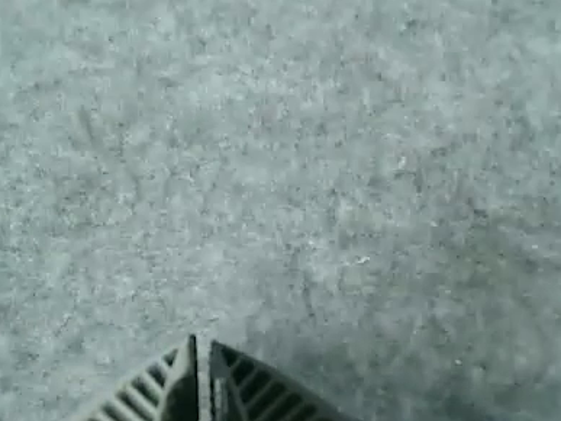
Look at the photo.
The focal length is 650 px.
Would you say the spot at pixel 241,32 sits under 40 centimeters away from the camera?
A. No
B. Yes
B
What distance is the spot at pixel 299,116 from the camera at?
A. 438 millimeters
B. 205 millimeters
B
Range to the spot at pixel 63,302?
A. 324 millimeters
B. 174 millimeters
B
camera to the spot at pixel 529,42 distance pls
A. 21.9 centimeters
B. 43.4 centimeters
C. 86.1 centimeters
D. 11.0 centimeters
A
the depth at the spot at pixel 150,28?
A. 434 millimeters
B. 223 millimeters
B
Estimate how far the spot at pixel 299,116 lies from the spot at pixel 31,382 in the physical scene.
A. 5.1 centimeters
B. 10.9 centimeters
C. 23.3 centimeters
B
